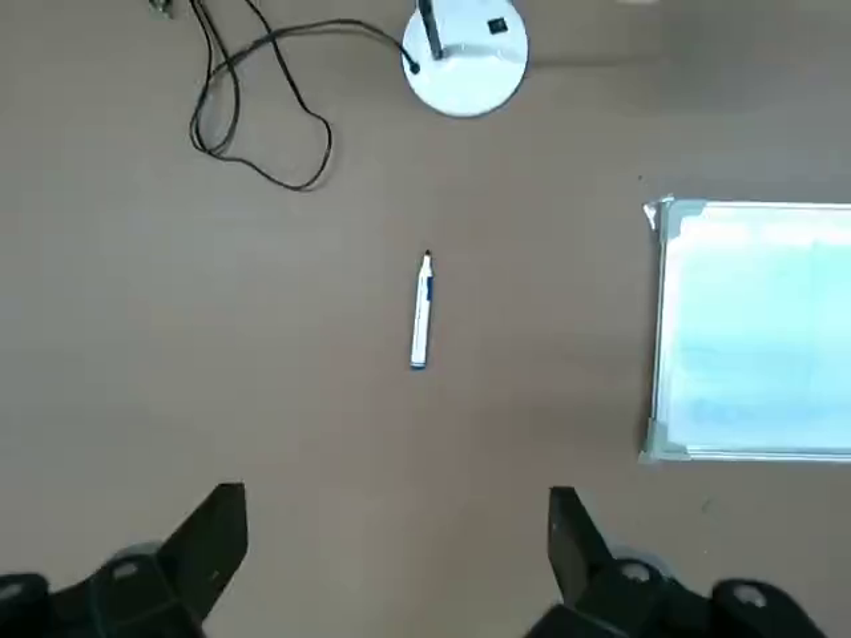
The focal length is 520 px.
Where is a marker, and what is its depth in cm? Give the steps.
Location: (422, 310)
Endpoints: (417, 369), (427, 251)
Span in the image = sqrt((427 - 417)^2 + (369 - 251)^2) = 118 px
Actual span: about 13.6 cm
Distance from the camera = focal length * actual span / span in the image = 520 * 13.6 / 118 = 59.9 cm
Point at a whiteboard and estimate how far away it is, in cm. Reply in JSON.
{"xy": [758, 330], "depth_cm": 58.1}
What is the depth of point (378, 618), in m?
0.63
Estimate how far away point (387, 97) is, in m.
0.58
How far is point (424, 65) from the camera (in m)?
0.57
